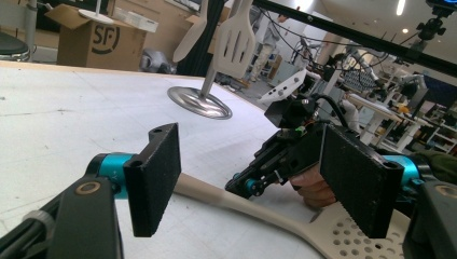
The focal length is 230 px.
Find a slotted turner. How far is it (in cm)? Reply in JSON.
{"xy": [332, 233], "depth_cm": 25.2}
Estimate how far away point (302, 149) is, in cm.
24.9
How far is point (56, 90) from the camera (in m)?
0.32
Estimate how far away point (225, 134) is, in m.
0.42
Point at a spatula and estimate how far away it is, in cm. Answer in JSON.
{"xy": [235, 38], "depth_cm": 39.9}
